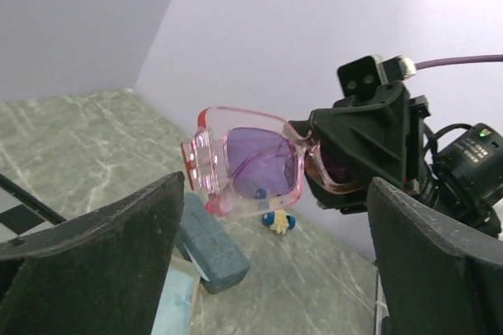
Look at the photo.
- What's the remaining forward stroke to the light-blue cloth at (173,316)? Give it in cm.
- Approx. 1.7 cm
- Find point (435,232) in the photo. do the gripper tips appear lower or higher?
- Higher
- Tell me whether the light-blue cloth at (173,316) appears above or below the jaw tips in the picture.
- Below
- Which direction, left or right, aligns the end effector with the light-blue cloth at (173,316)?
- Left
